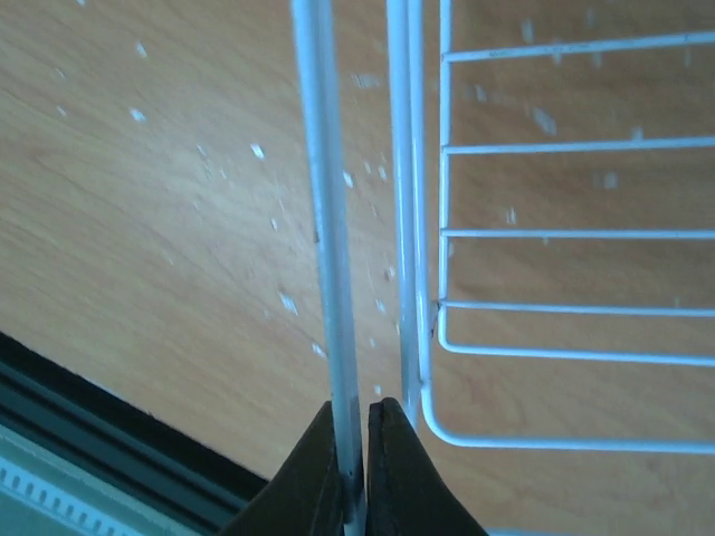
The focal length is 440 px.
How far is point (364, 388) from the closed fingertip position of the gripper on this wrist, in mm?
143

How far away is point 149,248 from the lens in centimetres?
22.2

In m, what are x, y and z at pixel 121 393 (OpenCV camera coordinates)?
(-0.148, 0.080, 0.271)

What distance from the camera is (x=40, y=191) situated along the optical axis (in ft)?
0.721

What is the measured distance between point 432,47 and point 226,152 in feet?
0.319

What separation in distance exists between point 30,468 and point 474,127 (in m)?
0.377

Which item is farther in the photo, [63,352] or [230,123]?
[63,352]

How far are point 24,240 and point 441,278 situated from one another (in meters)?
0.223

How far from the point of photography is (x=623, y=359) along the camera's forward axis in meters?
0.201

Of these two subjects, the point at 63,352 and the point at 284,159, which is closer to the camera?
the point at 284,159

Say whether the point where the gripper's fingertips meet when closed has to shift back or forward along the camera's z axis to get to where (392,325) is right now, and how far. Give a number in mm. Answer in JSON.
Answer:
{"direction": "forward", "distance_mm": 120}

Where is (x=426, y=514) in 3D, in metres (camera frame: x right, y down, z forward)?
(0.008, 0.031, 0.053)

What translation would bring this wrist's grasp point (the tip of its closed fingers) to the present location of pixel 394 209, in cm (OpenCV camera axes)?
(1.5, -5.7, 9.5)

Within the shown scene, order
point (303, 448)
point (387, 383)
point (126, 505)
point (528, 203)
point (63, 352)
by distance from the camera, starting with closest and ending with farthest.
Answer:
point (303, 448) < point (528, 203) < point (387, 383) < point (63, 352) < point (126, 505)

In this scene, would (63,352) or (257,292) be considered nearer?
(257,292)

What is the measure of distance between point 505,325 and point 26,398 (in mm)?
303

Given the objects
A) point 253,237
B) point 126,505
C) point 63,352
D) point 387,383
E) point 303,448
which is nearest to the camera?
point 303,448

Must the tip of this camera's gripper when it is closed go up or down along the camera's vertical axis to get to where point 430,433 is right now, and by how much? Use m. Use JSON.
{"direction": "down", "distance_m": 0.060}

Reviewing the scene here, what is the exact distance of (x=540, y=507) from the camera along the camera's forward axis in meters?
0.249

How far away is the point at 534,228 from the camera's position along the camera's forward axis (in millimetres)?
184

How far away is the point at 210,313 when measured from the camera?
233 millimetres

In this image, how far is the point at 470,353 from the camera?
0.699 feet

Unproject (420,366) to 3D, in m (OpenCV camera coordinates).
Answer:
(0.028, 0.044, 0.192)

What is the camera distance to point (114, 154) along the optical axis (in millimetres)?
204

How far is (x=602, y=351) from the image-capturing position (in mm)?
201

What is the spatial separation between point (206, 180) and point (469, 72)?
123 mm

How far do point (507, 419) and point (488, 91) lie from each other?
0.162 metres
